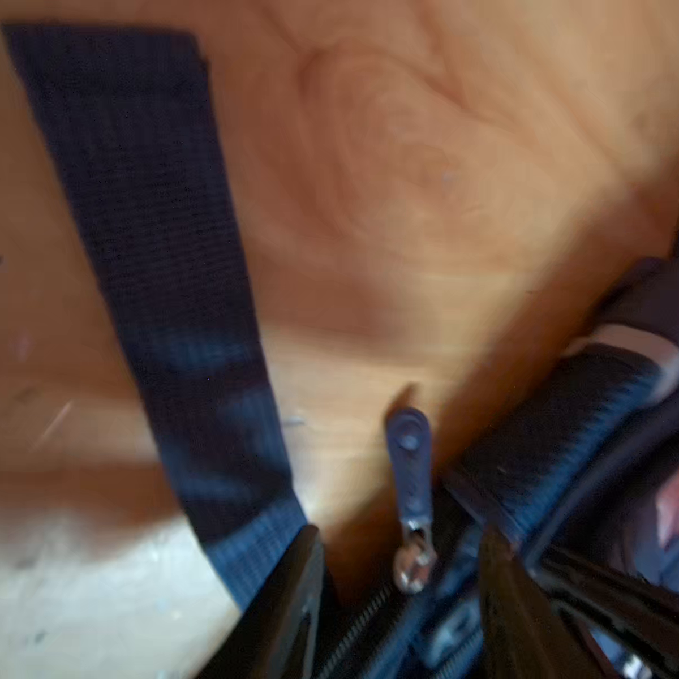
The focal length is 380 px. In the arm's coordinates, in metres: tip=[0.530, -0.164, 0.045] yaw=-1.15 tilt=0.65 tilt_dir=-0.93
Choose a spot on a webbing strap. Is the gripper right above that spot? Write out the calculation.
Webbing strap: at (118, 93)
Going straight down, the gripper lands at: (340, 485)
Error right in the picture: about -0.038 m
Error up in the picture: about 0.091 m
Picture right, in the arm's axes = (cos(yaw), sin(yaw)) = (cos(-1.15), sin(-1.15)) = (0.408, -0.913)
Picture up, in the arm's axes = (-sin(yaw), cos(yaw)) = (0.913, 0.408)
Move = error right * picture right + error up * picture up = -0.038 * (0.408, -0.913) + 0.091 * (0.913, 0.408) = (0.068, 0.072) m
New position = tip + move = (0.530, -0.164) + (0.068, 0.072) = (0.598, -0.092) m
Length of the move = sqrt(0.068^2 + 0.072^2) = 0.099 m
Lined up (within 0.02 m)? 0.099 >= 0.02, so no
